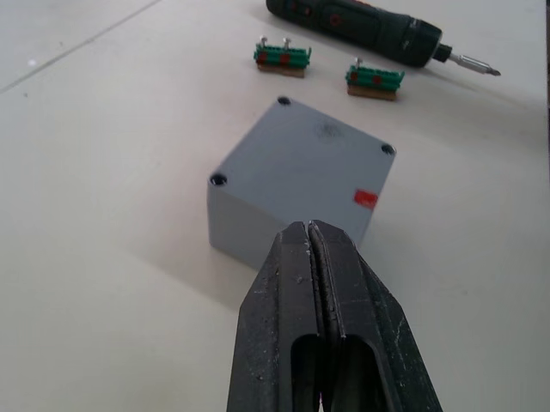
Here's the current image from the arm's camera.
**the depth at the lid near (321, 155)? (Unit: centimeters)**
Roughly 16.9 cm.

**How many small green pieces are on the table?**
Two green pieces

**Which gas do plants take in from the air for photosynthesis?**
Carbon dioxide

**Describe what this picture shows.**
A black gripper points toward a grey box with a red mark on a white surface, with two small green parts and a dark green screwdriver tool lying behind it.

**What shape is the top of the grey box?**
The top of the grey box is roughly square.

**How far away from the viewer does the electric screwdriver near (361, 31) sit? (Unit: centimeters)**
I'd say 31.2 cm.

